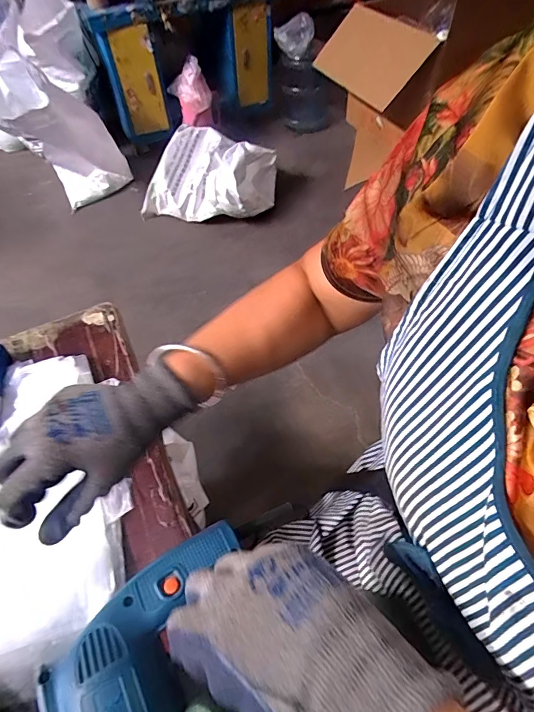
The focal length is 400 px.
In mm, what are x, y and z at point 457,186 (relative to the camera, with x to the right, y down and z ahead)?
(100, -89, 209)

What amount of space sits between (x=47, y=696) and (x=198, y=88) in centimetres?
211.1

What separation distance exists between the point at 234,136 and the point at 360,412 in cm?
170.1

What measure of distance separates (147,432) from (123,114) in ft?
6.963

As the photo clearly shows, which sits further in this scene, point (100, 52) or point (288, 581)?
point (100, 52)

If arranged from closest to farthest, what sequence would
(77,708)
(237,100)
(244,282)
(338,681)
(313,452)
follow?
(338,681) → (77,708) → (313,452) → (244,282) → (237,100)

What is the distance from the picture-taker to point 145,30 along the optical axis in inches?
65.89

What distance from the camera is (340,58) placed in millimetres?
1307

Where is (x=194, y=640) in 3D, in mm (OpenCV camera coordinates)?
(-36, 142, 199)

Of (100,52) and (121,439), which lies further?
(100,52)

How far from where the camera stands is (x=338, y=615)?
0.644 ft

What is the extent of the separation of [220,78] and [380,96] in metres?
0.885

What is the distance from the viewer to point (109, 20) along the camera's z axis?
1582mm

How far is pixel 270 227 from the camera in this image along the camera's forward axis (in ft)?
6.003

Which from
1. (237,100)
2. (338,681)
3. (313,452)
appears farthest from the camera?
(237,100)

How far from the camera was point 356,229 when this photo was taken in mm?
315

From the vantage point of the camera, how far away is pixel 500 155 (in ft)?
0.646

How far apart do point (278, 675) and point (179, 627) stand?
2.28 inches

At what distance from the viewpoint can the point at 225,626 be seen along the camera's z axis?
199 millimetres

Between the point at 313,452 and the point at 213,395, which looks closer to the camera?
the point at 213,395

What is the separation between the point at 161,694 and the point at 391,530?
0.228m

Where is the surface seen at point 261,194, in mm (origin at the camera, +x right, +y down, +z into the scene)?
(-24, -712, 1758)

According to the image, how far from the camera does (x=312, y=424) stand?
1.219m
